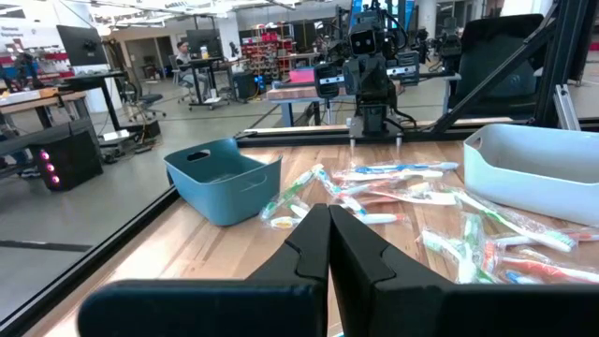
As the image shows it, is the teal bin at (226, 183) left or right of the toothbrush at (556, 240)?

left

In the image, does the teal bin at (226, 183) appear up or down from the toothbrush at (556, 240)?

up

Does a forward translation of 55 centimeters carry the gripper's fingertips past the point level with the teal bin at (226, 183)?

yep

